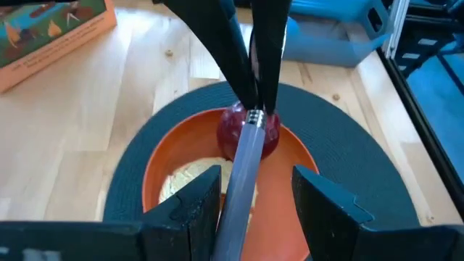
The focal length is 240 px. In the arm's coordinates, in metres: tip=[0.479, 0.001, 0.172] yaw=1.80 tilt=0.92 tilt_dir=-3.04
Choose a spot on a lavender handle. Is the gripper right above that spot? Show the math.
Lavender handle: pixel (230, 233)
Going straight down, the gripper lands at: (255, 173)
Error right in the image ≈ -0.011 m
Error up in the image ≈ -0.026 m
Image right, in the arm's axes = (cos(yaw), sin(yaw)) = (cos(1.80), sin(1.80)) = (-0.227, 0.974)
Image up, in the arm's axes = (-sin(yaw), cos(yaw)) = (-0.974, -0.227)
Move = error right × image right + error up × image up = -0.011 × (-0.227, 0.974) + (-0.026) × (-0.974, -0.227) = (0.028, -0.005) m
New position = tip + move = (0.479, 0.001) + (0.028, -0.005) = (0.507, -0.004) m
Length of the move = √(0.028² + (-0.005)²) = 0.028 m
Lined up (within 0.02 m)? 0.028 ≥ 0.02, so no
